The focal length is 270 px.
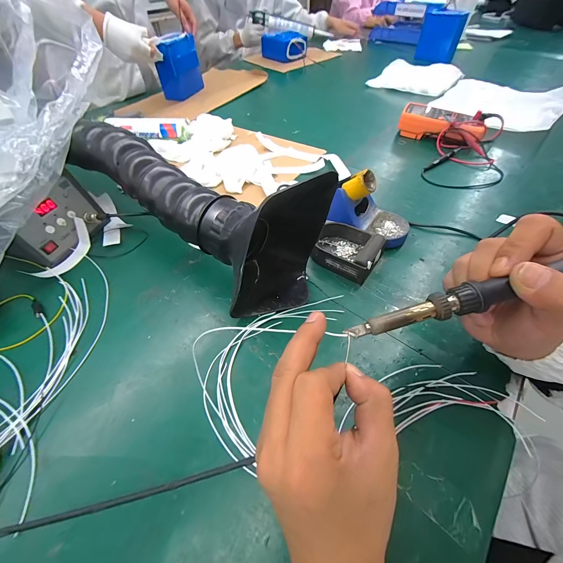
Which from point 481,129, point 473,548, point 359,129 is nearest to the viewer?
point 473,548

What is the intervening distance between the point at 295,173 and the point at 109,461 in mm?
539

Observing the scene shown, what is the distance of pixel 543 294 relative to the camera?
0.16 meters

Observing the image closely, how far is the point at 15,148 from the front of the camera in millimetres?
352

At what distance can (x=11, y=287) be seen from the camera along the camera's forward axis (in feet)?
1.26

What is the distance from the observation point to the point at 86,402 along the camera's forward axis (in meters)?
0.28

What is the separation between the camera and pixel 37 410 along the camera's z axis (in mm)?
273

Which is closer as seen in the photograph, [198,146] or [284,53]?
[198,146]

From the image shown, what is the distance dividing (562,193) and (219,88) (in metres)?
0.99

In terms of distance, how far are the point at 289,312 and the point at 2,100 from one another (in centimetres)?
46.0

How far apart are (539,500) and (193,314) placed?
1.578ft

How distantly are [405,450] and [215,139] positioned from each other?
2.227 ft

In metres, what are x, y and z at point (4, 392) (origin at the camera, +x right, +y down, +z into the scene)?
(-0.297, 0.119, 0.285)

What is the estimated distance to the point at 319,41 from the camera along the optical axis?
3.848ft

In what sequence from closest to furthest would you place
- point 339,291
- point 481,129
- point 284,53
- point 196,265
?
point 339,291 → point 196,265 → point 481,129 → point 284,53

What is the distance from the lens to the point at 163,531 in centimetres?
21.6

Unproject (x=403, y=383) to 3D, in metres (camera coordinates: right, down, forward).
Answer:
(0.128, 0.108, 0.280)

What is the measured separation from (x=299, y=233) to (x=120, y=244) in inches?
11.82

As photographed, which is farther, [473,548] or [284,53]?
[284,53]

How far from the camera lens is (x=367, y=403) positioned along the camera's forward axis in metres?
0.16

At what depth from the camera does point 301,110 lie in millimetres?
745

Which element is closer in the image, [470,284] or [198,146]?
[470,284]

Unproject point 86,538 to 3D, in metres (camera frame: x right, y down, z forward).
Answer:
(-0.156, 0.206, 0.213)
